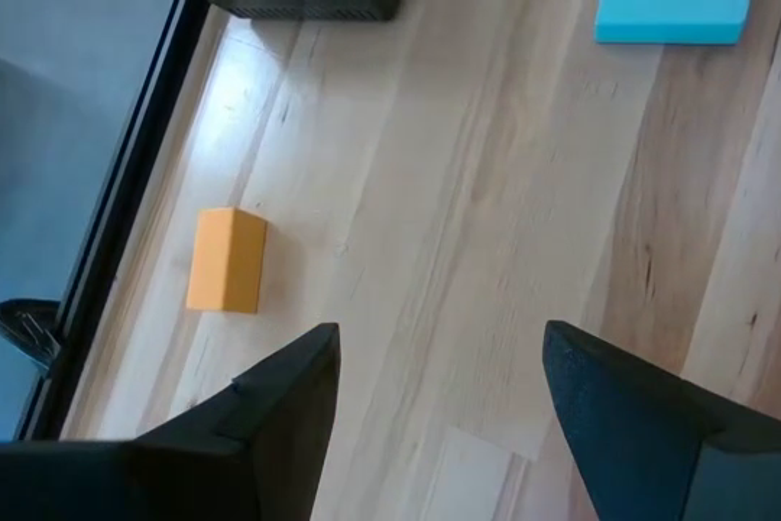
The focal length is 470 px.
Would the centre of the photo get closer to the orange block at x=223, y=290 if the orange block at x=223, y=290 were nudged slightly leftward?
no
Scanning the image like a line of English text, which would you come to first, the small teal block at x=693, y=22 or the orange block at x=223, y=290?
the orange block
